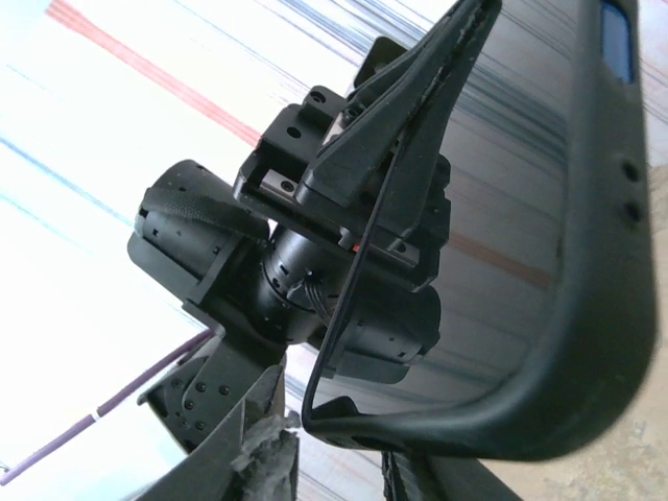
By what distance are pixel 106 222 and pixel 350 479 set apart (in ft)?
1.858

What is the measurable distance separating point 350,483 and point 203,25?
30.71 inches

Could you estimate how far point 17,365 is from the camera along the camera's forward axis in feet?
2.114

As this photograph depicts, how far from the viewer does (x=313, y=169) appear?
149 millimetres

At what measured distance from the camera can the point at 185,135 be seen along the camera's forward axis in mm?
666

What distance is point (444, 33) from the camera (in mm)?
125

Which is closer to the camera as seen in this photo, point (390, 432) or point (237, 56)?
point (390, 432)

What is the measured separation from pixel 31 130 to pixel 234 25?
0.370 metres

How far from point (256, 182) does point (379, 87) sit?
0.211ft

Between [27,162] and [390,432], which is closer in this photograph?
[390,432]

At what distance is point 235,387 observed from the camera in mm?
235

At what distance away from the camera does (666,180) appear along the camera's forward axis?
551 millimetres

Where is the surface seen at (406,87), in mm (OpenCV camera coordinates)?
(24, -52, 133)

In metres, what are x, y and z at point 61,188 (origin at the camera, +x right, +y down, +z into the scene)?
(-0.436, -0.096, 0.658)

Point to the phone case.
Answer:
[585, 261]

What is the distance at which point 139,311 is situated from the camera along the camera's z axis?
0.655 metres

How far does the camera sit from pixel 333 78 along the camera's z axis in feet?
2.199
